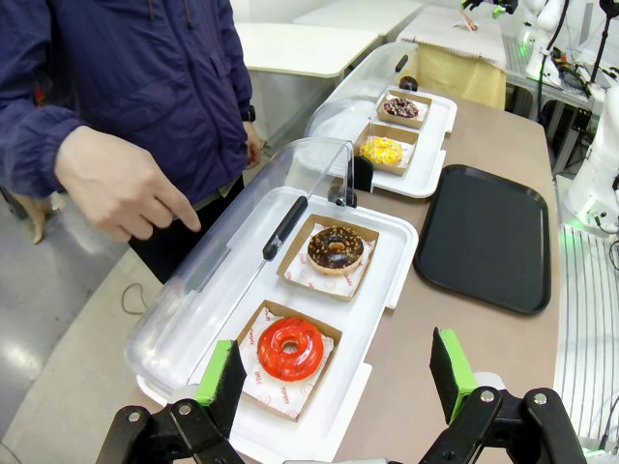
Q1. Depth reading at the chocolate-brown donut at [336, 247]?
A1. About 0.581 meters.

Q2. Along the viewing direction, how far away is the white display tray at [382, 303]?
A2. That's 0.528 meters.

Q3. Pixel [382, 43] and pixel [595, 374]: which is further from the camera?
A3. Pixel [382, 43] is further away.

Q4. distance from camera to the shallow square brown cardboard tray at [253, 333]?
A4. 0.498 meters from the camera.

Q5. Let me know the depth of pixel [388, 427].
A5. Close to 0.414 meters.

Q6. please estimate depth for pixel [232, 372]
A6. Its depth is about 0.124 meters.

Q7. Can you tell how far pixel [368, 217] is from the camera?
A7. Around 0.632 meters.

